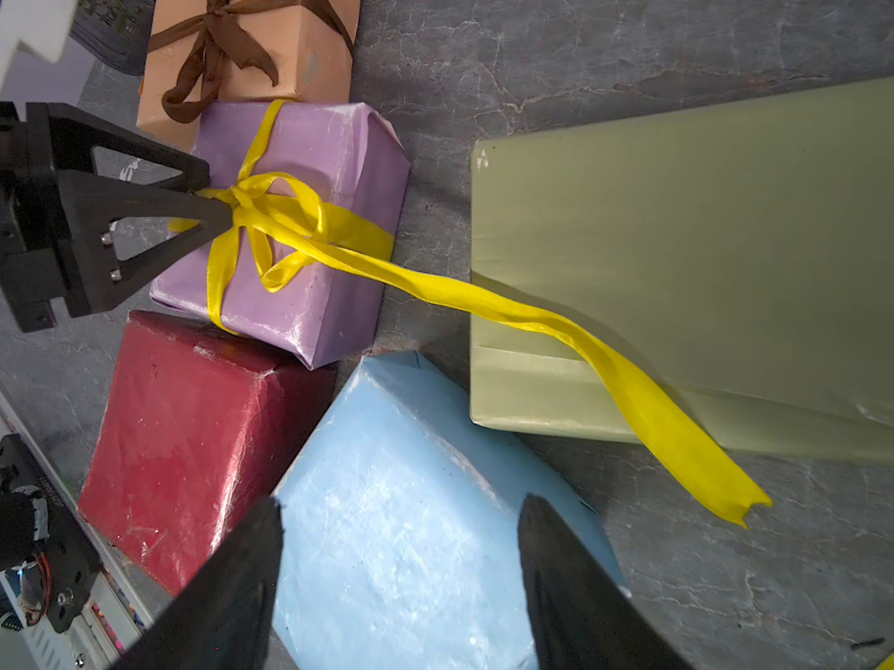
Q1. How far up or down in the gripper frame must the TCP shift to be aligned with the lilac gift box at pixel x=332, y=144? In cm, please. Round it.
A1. 5 up

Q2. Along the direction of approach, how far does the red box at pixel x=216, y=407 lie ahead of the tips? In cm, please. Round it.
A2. 13

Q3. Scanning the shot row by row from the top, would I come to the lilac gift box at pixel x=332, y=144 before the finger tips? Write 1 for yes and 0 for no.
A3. 1

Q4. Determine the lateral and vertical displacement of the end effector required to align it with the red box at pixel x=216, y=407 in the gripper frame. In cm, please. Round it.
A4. 11 left, 8 down

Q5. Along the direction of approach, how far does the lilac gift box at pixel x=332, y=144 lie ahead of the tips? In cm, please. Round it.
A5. 18

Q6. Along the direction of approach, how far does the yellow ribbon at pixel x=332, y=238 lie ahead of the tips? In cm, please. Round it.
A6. 15

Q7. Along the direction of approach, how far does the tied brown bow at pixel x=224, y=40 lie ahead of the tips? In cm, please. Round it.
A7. 27

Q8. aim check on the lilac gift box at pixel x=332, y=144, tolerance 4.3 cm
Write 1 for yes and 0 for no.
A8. 0

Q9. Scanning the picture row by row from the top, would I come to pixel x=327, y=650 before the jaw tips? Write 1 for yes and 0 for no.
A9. 0

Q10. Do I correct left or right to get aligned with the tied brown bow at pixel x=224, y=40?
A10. left

